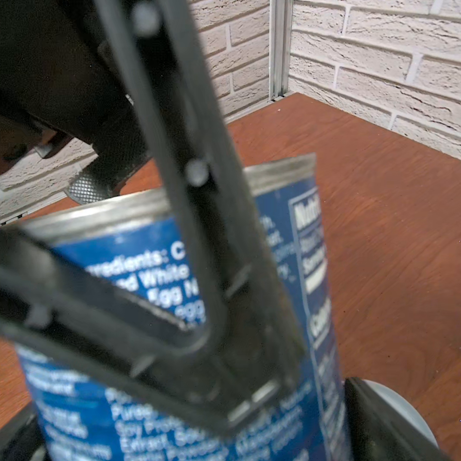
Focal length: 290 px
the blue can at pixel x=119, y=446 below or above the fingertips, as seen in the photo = below
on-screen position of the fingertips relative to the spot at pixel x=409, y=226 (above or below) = below
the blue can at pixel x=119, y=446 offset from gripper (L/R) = left by 1.3 centimetres
